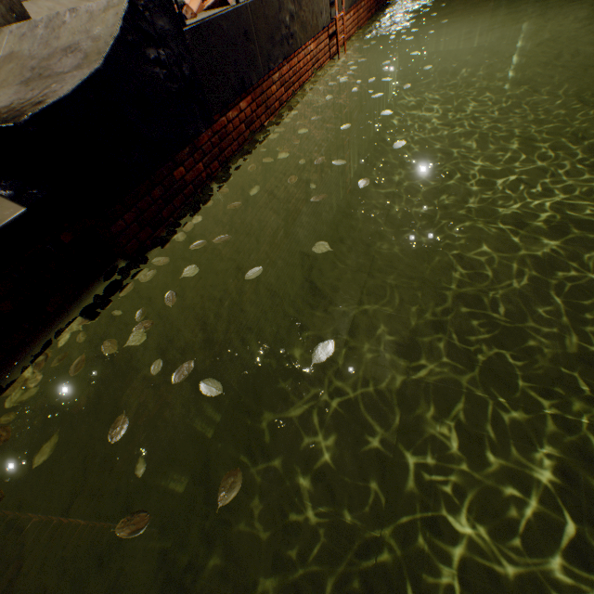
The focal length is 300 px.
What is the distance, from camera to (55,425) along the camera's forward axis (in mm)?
2383

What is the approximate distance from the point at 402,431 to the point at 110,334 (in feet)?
14.9

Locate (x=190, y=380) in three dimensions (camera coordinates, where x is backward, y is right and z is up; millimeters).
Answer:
(-3836, -1373, -1073)

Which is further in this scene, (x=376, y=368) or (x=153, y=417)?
(x=376, y=368)

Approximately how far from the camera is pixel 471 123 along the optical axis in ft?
38.1

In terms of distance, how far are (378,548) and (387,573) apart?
263mm

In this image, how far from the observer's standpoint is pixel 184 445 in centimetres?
395

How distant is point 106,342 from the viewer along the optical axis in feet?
6.54

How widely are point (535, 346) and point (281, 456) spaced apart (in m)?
5.12

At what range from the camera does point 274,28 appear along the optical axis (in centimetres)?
374

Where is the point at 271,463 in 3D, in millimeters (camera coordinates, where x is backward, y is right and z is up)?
(-4539, -390, -2546)

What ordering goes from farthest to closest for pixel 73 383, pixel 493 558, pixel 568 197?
1. pixel 568 197
2. pixel 493 558
3. pixel 73 383

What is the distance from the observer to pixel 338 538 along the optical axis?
4.10 m

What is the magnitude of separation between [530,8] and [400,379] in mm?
15048

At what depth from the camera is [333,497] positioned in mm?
4395

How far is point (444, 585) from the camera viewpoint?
3.83 m

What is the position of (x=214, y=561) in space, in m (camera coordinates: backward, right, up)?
(-3.83, -1.06, -3.41)

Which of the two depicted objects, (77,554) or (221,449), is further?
(221,449)

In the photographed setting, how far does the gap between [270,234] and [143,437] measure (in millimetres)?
3190

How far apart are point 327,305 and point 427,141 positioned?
27.7 feet

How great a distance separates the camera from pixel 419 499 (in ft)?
14.3

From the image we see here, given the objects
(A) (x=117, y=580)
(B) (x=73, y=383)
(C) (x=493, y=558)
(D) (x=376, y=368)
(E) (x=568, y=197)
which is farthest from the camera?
(E) (x=568, y=197)
